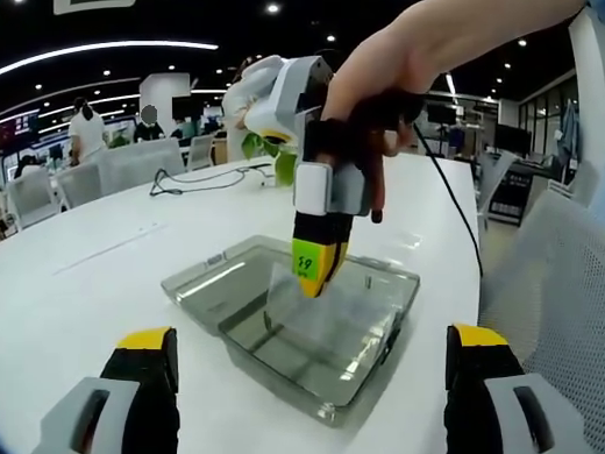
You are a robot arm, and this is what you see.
| distance camera to the spot at (356, 307) | 255 millimeters |
| the spot at (381, 150) camera distance | 168 millimeters |
| the spot at (226, 373) vs the spot at (111, 300) closest | the spot at (226, 373) |
